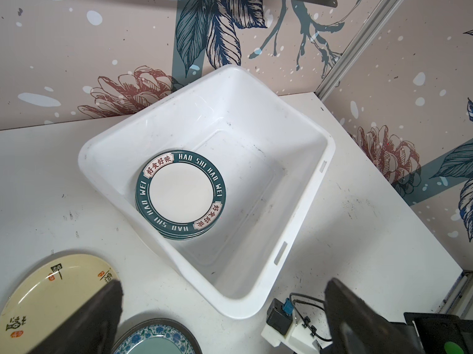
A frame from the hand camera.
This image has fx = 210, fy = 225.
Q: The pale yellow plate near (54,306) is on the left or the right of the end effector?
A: Easy: left.
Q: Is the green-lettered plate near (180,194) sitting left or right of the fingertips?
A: Confirmed: left.
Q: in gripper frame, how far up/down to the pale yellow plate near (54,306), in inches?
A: The gripper's vertical error to the pale yellow plate near (54,306), expressed in its own frame, is 8.8 inches down.
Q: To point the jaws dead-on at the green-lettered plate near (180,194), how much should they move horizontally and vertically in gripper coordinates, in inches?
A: It's 3.3 inches to the left and 6.1 inches down in the gripper's frame.
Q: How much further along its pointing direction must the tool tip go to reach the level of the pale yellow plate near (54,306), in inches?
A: 5.3 inches.
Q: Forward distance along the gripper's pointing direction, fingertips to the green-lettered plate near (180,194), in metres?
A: Approx. 0.311 metres.
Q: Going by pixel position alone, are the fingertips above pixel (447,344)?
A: Yes.
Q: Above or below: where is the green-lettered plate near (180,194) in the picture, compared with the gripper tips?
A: The green-lettered plate near (180,194) appears above the gripper tips in the picture.
